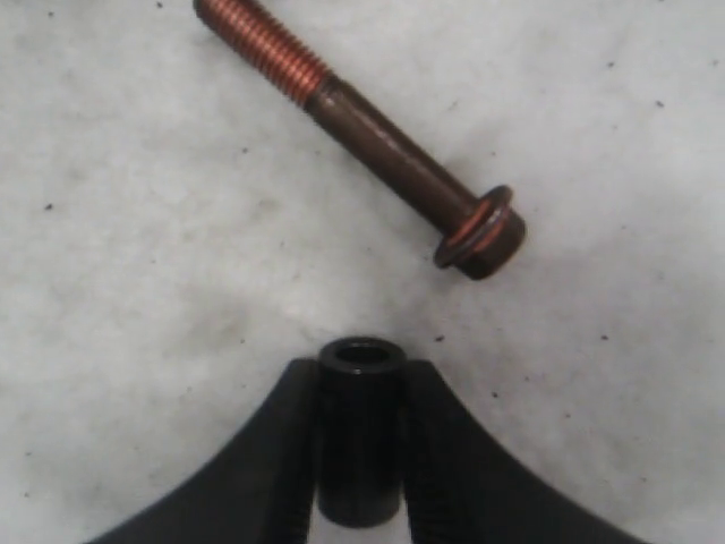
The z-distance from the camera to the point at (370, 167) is 10.8 centimetres.
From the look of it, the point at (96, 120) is 11.0 centimetres from the camera.
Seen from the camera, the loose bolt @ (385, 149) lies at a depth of 10.6 centimetres.
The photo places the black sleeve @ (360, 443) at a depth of 10.6 centimetres.
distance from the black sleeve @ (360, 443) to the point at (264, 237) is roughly 4.6 centimetres
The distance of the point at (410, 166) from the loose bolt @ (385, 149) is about 0.6 centimetres.
